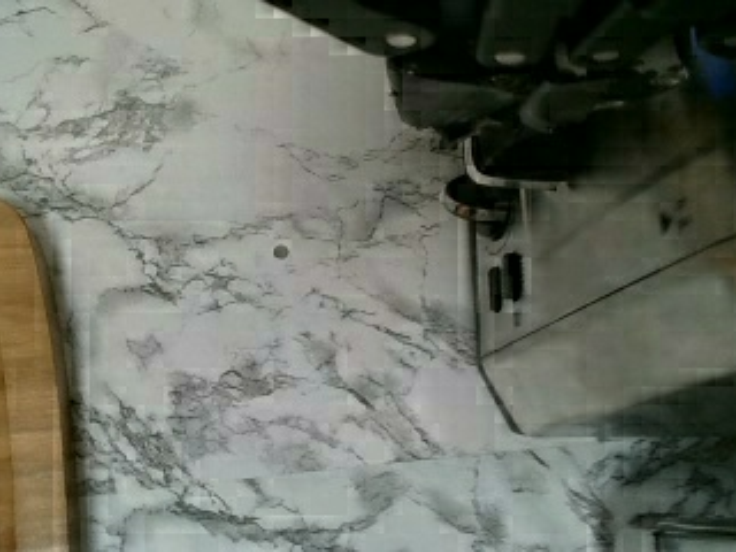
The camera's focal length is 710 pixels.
**Question:** the depth at point column 208, row 295, in m? Leave out the unit.
**Answer:** 0.277

**Question:** Looking at this photo, what's the depth of point column 548, row 182, in m? Leave out the unit.
**Answer:** 0.206

**Question:** Taking depth into account, what's the distance between point column 592, row 509 and point column 548, row 182, in m? Leave out the unit.
**Answer:** 0.141

**Question:** Measure point column 608, row 318 to point column 560, row 431, straight line. I need it in m. Leave out the unit.
**Answer:** 0.073

**Question:** Which of point column 560, row 431 and point column 152, row 90 is the camera farther from?
**Answer:** point column 152, row 90

**Question:** What's the range from the camera to point column 592, row 509, in m? Leave out the unit.
**Answer:** 0.278

**Question:** Need the farther of point column 373, row 263 and point column 608, row 318 from the camera.
**Answer:** point column 373, row 263

